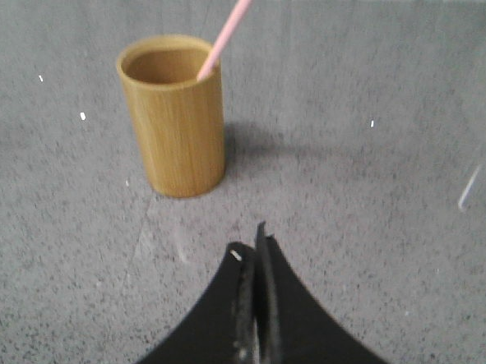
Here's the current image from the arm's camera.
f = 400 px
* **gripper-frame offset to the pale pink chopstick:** Left: 1.5 cm, up: 6.2 cm and forward: 19.9 cm
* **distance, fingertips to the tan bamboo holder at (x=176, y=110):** 21.6 cm
